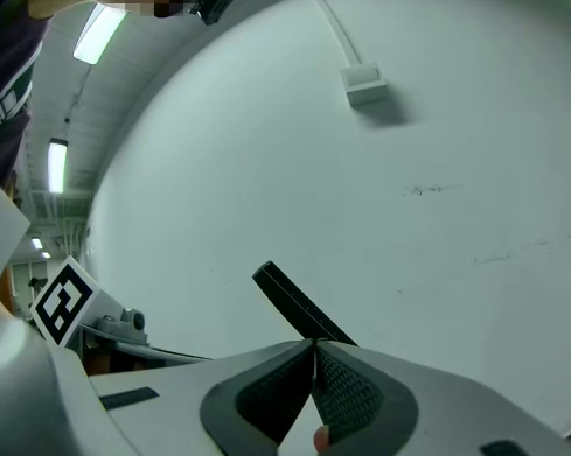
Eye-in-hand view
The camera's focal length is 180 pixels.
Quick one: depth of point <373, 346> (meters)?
Maybe 0.288 m.
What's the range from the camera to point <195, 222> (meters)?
Looks like 0.583 m.
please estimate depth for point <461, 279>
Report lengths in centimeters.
Its depth is about 21.8 cm.
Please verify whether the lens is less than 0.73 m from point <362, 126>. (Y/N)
Y
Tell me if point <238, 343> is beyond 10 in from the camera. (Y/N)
Y
